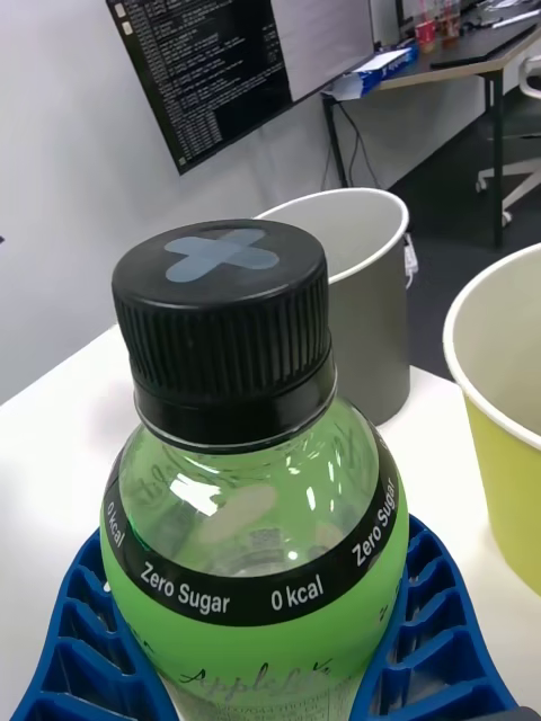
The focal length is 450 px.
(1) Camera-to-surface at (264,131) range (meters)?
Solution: 2.02 meters
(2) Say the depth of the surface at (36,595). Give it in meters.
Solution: 0.51 meters
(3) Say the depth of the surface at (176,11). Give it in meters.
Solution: 1.35 meters
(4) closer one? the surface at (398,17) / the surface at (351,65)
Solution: the surface at (351,65)
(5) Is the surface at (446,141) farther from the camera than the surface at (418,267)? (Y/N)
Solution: Y
